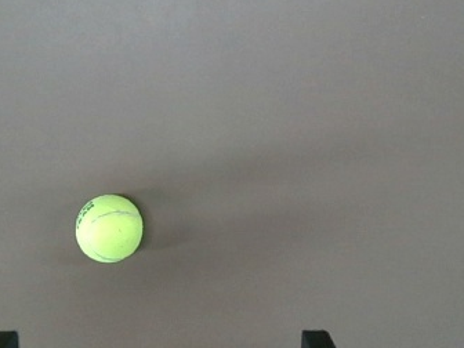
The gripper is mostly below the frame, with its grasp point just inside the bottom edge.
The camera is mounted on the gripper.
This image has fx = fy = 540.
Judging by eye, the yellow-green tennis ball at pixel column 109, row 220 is 50.3 cm from the camera.
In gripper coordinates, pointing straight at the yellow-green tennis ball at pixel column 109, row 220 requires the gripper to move down.
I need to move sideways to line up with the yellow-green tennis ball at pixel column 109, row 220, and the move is 7.0 cm left.
